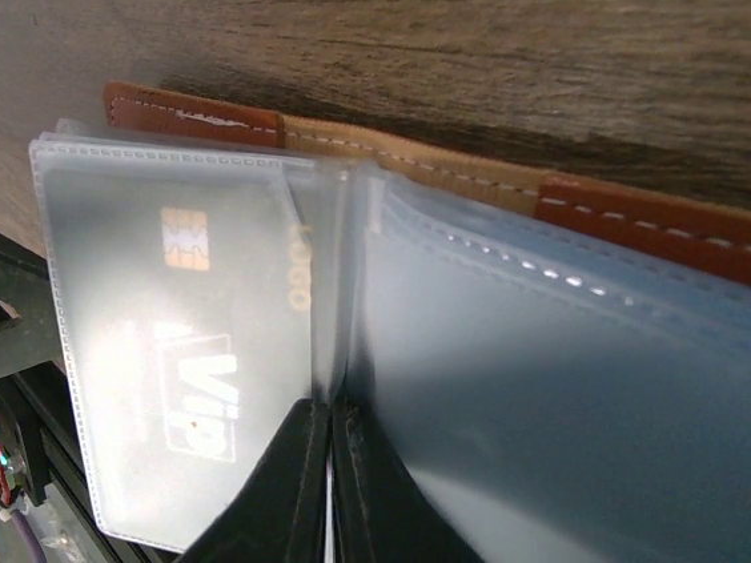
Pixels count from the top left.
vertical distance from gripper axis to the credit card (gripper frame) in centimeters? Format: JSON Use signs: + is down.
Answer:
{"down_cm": -1.8}
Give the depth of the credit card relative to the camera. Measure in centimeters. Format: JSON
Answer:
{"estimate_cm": 9.4}
